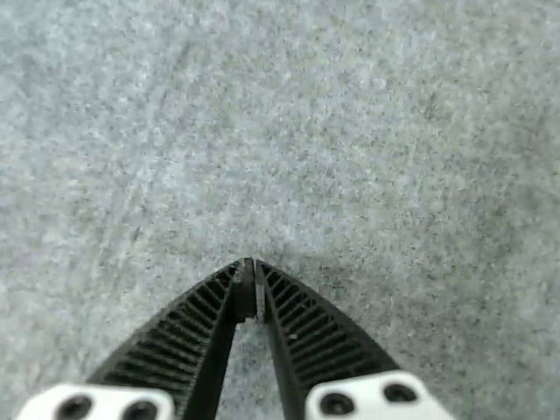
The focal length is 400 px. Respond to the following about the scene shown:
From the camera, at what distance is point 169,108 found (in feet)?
0.510

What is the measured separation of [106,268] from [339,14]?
131mm

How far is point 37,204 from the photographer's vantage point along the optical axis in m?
0.157

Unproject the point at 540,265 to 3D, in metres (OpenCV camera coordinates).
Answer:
(0.097, 0.022, 0.143)

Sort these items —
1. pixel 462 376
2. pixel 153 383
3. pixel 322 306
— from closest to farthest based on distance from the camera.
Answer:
pixel 153 383, pixel 322 306, pixel 462 376

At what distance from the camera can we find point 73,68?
0.160 metres

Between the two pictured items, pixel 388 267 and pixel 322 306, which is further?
pixel 388 267

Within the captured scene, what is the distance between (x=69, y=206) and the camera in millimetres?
155

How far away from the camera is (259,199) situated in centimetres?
15.1

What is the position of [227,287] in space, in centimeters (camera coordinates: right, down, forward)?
(-1.2, 2.4, 11.7)

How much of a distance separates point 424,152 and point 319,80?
0.157 ft

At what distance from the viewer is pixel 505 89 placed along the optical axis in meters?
0.147

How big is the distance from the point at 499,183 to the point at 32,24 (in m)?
0.192

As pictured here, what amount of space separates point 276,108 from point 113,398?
4.42 inches

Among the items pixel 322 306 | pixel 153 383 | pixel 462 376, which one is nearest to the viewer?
pixel 153 383

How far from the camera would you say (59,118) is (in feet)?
0.520

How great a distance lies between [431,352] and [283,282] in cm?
6.6

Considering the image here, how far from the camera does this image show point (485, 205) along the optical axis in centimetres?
14.5

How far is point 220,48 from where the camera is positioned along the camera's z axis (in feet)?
0.512

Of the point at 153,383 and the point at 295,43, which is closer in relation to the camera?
the point at 153,383

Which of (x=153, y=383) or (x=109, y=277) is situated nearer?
(x=153, y=383)

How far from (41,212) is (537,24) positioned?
202 millimetres

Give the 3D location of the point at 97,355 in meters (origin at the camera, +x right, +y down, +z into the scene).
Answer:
(-0.065, 0.057, 0.151)
